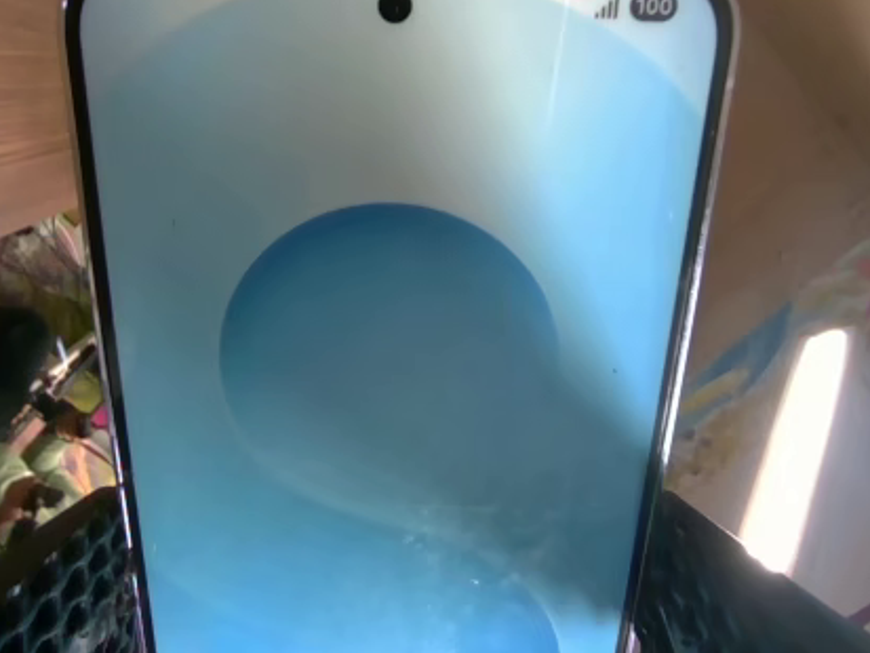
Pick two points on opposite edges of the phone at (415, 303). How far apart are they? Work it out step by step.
Actual size ≈ 6.8 cm
Edges: (98, 298), (690, 309)
Size in the image = √((690 - 98)² + (309 - 298)²) = 592 px
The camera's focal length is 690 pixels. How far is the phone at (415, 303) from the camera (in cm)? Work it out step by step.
Depth = focal length · actual size / size in the image = 690 · 6.8 / 592 = 7.9 cm
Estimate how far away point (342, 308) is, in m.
0.079
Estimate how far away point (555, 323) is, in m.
0.079
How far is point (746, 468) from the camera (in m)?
2.492
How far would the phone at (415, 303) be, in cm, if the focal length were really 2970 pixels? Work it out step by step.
Depth = focal length · actual size / size in the image = 2970 · 6.8 / 592 = 34.1 cm
